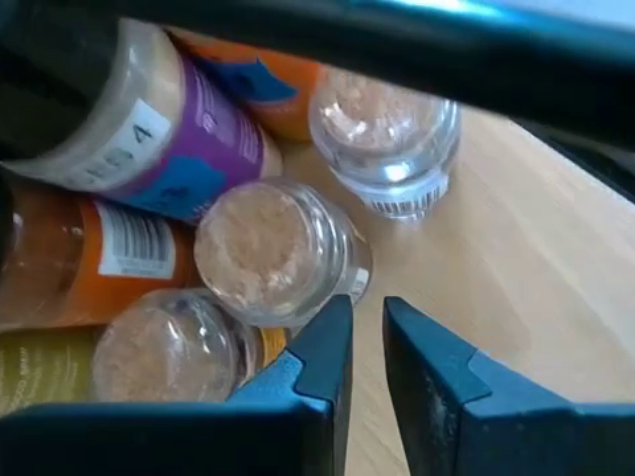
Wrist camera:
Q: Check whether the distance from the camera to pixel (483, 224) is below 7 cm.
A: no
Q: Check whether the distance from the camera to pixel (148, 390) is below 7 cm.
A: no
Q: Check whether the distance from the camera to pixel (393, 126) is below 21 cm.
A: yes
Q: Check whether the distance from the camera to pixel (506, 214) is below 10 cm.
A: no
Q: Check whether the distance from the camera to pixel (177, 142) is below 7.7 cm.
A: no
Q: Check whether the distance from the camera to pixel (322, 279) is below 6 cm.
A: no
